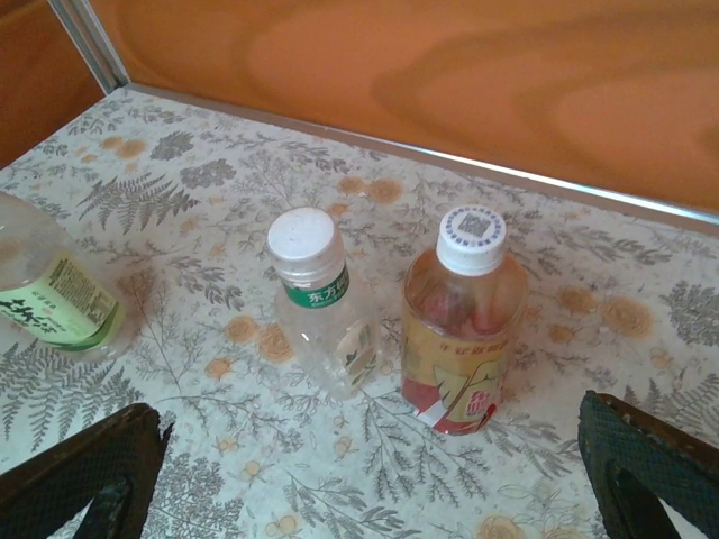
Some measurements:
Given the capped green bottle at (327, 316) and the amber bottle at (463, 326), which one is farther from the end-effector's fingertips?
The capped green bottle
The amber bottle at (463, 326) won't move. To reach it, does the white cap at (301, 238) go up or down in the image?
Down
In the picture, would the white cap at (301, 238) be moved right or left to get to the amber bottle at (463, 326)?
Right
